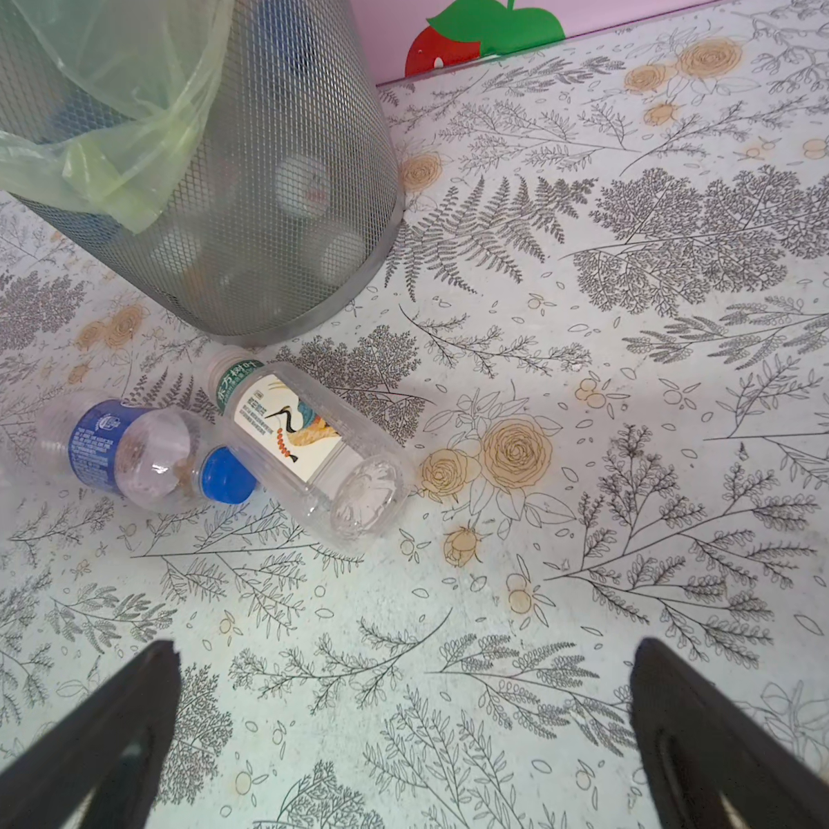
[request] With columns numbered from the left edge, is the column shift that would bring the blue-capped bottle at (137, 453) to the centre positive or negative? Format: JSON
[reply] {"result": "positive"}
[request] If I'm facing the camera, should I look to my left or right of the blue-capped bottle at (137, 453) to find the crane-labelled bottle at (303, 444)? Format: JSON
[reply] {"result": "left"}
